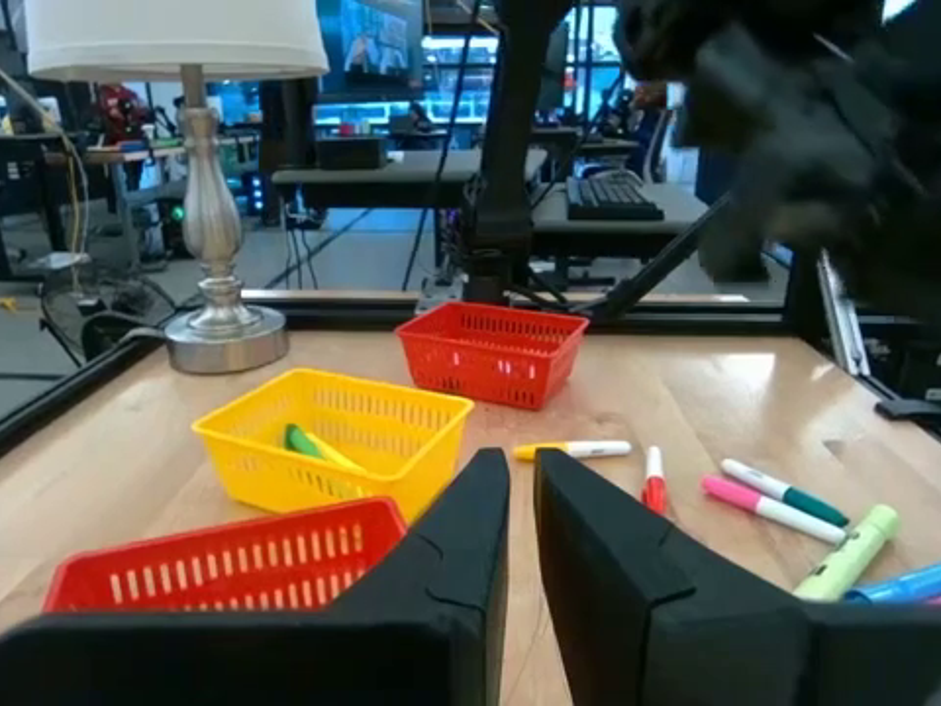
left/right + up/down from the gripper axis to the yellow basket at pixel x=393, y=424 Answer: 0.054 m to the left, 0.147 m down.
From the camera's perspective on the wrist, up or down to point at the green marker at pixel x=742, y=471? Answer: Down.
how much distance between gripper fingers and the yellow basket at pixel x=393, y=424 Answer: 0.358 m.
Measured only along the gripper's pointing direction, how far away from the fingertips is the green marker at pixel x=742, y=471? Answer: 0.289 m.
